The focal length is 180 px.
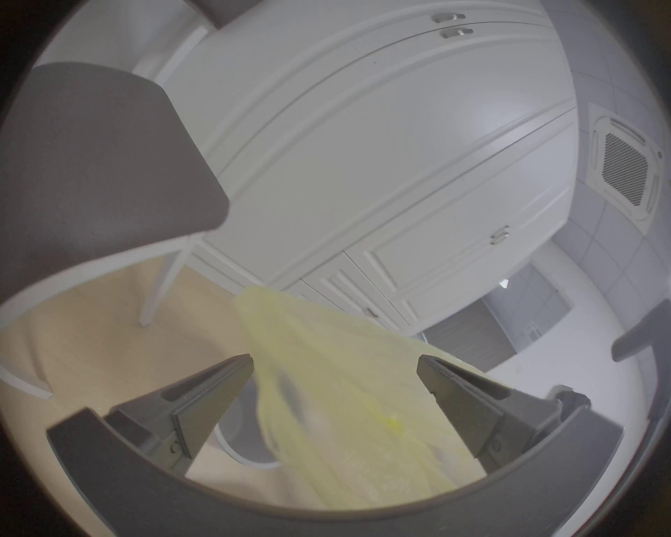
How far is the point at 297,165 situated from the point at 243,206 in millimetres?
177

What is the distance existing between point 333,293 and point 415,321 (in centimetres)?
60.9

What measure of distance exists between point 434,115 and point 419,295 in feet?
2.41

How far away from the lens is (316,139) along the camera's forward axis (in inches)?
13.86

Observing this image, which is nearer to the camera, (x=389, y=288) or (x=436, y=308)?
(x=389, y=288)

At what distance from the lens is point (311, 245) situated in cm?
54.6

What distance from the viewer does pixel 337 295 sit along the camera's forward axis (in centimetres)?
72.4

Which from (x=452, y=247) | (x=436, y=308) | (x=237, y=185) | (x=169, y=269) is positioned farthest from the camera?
(x=436, y=308)

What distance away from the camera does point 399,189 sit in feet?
1.50

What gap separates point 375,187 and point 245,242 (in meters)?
0.40

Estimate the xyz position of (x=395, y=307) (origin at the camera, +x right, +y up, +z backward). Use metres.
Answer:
(0.297, -0.191, -0.860)

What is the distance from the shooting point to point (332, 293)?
0.71m

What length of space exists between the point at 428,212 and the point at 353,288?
386mm

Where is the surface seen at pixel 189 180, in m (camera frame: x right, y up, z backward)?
(-0.170, 0.103, -0.163)

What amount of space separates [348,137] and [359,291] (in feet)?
1.76

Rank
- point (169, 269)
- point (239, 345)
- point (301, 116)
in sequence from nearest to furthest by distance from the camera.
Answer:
point (169, 269), point (301, 116), point (239, 345)

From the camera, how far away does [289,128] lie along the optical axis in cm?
32.6

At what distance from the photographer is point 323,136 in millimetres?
349

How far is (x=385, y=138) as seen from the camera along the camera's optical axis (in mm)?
365

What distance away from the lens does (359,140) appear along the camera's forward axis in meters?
0.36

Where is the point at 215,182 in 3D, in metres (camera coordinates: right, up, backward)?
(-0.163, 0.117, -0.203)

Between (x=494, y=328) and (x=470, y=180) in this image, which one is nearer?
(x=470, y=180)

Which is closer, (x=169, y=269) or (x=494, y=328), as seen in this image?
(x=169, y=269)
